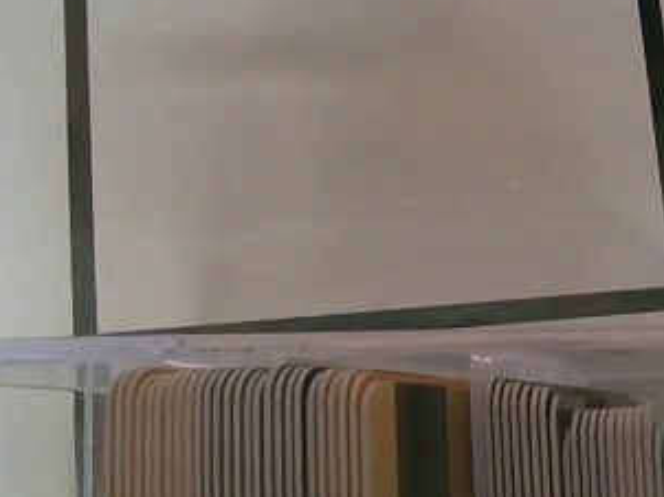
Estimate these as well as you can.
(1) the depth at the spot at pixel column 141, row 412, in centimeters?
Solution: ~7.9 cm
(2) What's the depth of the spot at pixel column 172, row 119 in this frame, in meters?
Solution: ~0.155 m
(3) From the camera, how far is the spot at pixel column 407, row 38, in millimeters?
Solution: ~153 mm
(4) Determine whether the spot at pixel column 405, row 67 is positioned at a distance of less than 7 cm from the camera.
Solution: no
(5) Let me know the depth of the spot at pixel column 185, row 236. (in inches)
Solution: ~5.9 in
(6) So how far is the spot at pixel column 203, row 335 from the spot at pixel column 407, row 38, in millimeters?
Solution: ~61 mm
